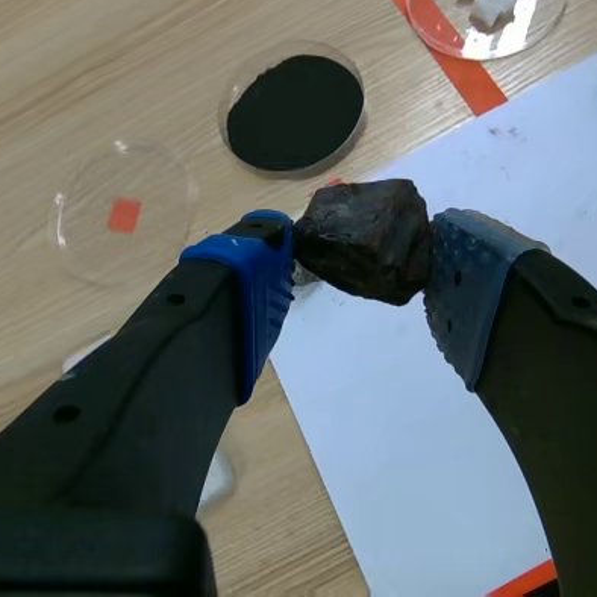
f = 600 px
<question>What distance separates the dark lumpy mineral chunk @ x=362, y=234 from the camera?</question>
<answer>It's roughly 13.4 cm from the lens.</answer>
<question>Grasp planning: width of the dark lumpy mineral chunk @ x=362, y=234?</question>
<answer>3.2 cm wide.</answer>
